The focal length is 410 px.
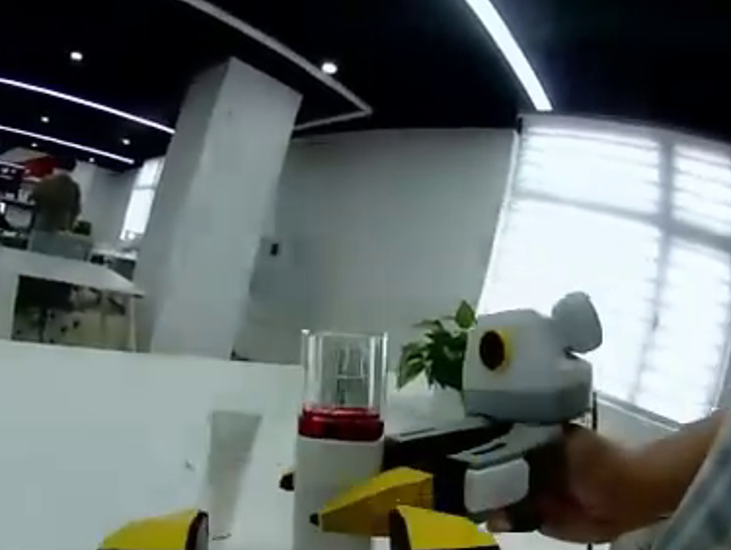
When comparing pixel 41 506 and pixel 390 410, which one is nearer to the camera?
pixel 41 506

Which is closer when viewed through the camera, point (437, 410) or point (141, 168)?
point (437, 410)

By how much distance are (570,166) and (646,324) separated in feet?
3.777

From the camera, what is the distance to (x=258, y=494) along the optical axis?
52.4cm

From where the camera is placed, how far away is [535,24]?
6.561 feet

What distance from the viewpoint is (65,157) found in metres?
4.604

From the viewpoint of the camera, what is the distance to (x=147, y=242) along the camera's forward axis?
283.9 centimetres

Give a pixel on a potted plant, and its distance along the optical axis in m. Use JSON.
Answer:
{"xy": [439, 353], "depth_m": 1.172}

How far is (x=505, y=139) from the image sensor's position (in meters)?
2.842

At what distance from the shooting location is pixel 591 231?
2.397 m

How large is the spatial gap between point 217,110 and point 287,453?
257.7 centimetres

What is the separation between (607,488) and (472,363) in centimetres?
11.7

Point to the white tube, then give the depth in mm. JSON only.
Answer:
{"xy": [232, 471], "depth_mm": 360}

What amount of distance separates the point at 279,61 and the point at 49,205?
2.329 metres

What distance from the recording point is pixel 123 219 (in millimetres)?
5030

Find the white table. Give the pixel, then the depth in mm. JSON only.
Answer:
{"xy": [22, 455], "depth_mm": 365}

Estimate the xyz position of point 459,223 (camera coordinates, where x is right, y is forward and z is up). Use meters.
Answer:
(0.684, 2.937, 0.380)

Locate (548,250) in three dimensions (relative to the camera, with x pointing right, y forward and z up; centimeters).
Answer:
(122.1, 254.8, 18.6)

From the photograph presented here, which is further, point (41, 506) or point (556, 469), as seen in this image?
point (41, 506)

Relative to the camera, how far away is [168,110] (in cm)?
411.7
